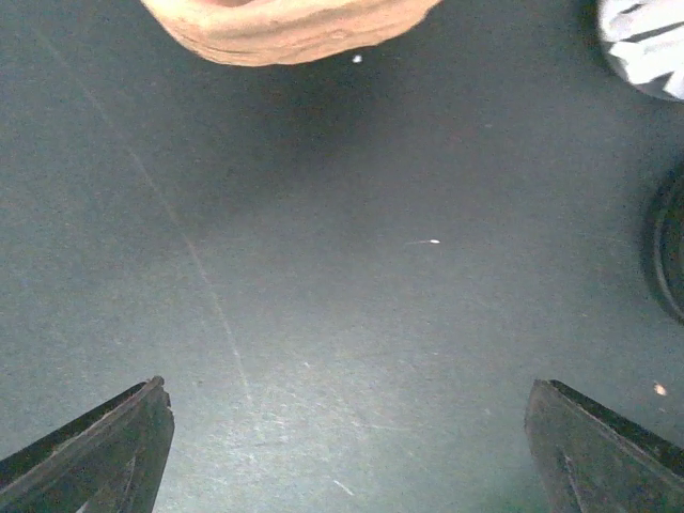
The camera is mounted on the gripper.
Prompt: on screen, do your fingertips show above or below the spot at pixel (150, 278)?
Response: Below.

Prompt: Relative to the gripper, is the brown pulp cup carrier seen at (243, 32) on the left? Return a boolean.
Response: True

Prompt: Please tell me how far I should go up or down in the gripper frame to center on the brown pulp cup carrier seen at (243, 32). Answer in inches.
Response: Up: 3.0 inches.

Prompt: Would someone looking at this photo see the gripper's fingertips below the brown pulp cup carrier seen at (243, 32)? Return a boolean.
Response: True.

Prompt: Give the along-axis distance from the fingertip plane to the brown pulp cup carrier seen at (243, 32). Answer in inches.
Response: About 2.2 inches.

